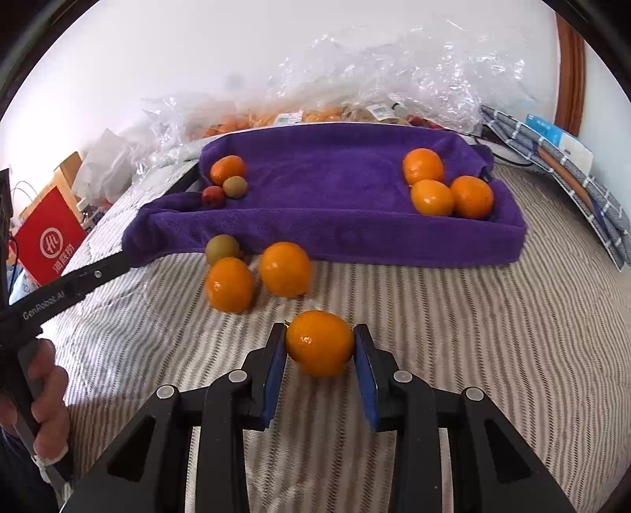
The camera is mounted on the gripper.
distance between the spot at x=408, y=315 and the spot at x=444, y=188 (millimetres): 102
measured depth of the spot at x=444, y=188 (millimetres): 163
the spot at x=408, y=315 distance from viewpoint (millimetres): 138
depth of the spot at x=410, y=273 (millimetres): 158
